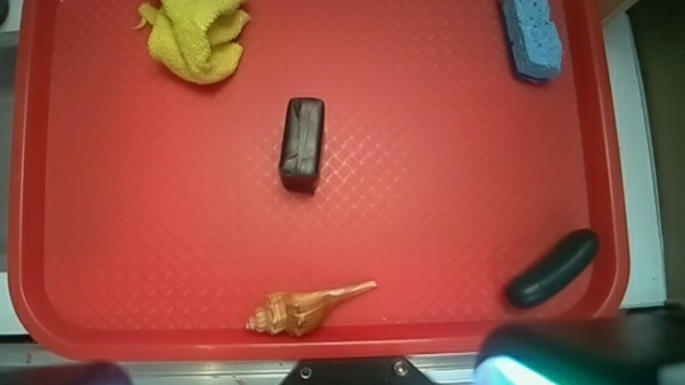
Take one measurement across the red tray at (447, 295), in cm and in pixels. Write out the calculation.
Actual size ≈ 40.1 cm
Opposite edges: (13, 147), (614, 133)
Size in the image = √((614 − 13)² + (147 − 133)²) = 601 px
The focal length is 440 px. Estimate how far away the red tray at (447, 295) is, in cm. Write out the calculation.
Distance from the camera = focal length × actual size / size in the image = 440 × 40.1 / 601 = 29.4 cm
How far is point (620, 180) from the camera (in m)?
0.285
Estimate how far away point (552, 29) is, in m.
0.290
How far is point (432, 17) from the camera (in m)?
0.301
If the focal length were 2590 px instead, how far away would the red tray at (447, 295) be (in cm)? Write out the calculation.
Distance from the camera = focal length × actual size / size in the image = 2590 × 40.1 / 601 = 172.8 cm
